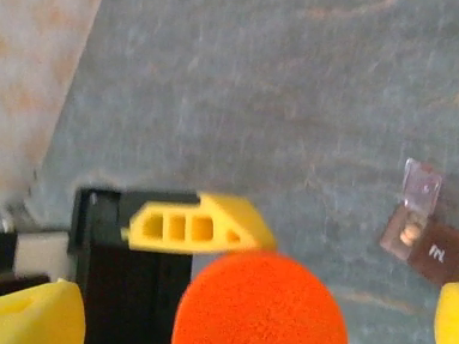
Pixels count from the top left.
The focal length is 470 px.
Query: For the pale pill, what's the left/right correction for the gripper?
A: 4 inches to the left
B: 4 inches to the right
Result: B
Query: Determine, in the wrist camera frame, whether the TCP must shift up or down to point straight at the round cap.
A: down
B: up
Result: A
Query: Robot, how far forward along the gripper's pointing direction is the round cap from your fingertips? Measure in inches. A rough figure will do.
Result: 1 inch
